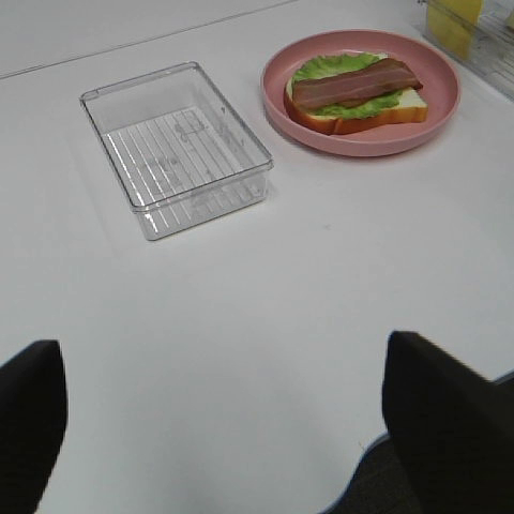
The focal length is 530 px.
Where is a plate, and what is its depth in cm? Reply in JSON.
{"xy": [388, 139], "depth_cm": 54.4}
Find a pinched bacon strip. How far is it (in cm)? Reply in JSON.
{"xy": [352, 88], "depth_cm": 55.7}
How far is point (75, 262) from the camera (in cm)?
46.3
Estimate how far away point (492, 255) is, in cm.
44.6
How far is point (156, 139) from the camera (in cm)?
57.1
